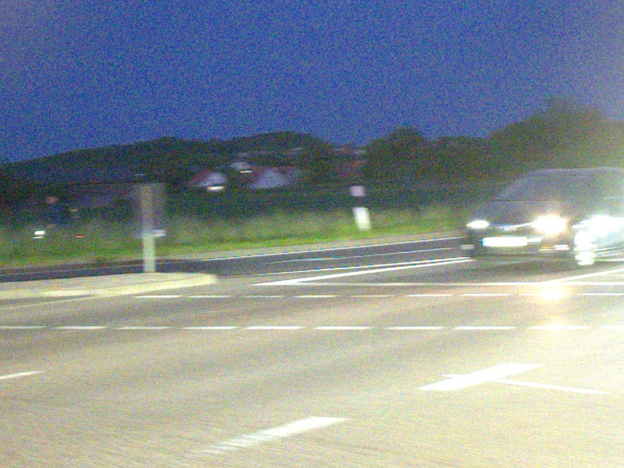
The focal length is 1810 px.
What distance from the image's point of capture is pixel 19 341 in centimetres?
1719

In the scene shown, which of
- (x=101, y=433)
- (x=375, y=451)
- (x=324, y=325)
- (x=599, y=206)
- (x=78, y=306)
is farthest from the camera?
(x=599, y=206)

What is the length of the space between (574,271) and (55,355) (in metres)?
11.7

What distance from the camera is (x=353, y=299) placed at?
21.2 m

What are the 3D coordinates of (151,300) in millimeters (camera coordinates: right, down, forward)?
(-1922, 793, 21793)

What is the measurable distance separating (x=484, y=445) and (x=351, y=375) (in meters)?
3.74

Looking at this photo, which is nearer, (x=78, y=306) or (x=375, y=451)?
(x=375, y=451)

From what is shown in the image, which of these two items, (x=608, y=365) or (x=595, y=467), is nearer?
(x=595, y=467)

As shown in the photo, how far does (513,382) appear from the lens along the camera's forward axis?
13.0 m

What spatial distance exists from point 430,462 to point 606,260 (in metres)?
17.1

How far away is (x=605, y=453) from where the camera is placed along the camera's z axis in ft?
32.0

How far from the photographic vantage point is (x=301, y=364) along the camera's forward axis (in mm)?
14634

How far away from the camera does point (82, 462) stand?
996 cm

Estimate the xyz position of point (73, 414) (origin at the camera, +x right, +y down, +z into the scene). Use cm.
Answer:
(-159, 119, 1210)

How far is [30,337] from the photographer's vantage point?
57.4 ft

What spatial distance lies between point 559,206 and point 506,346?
10.9 meters

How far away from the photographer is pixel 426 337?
1651 cm

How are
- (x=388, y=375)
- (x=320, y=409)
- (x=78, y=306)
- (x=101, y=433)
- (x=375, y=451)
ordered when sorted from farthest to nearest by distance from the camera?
1. (x=78, y=306)
2. (x=388, y=375)
3. (x=320, y=409)
4. (x=101, y=433)
5. (x=375, y=451)

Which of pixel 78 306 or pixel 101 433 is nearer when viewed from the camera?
pixel 101 433

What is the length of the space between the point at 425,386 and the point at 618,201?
1422 cm

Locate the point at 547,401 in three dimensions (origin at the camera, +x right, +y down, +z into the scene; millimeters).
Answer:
(1567, 1105, 12033)

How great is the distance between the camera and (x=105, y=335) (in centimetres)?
1761

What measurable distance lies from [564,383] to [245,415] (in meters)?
2.48
